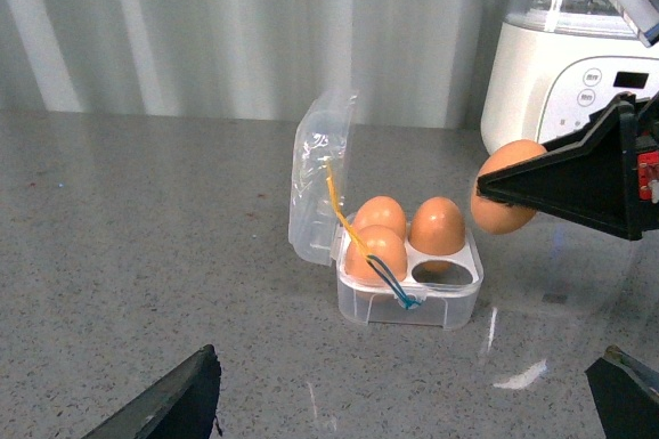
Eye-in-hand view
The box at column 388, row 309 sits 19.9 centimeters from the gripper's fingertips.
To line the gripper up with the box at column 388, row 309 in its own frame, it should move 0.7 centimeters to the right and 10.5 centimeters down.
